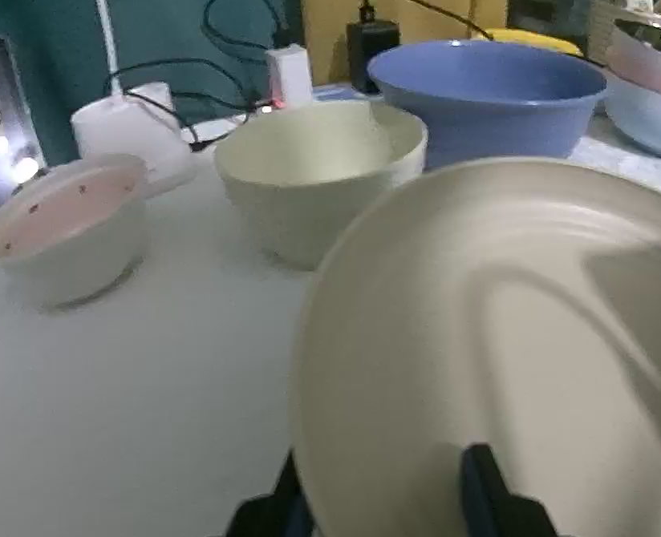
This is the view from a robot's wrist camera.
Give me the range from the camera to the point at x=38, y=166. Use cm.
approx. 37.9 cm
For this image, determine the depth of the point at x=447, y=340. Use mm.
approx. 149 mm
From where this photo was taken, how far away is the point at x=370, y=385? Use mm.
approx. 130 mm
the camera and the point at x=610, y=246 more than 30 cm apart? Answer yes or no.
no
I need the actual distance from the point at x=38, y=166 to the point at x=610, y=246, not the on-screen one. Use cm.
approx. 43.2 cm
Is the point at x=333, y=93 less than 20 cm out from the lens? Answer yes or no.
no
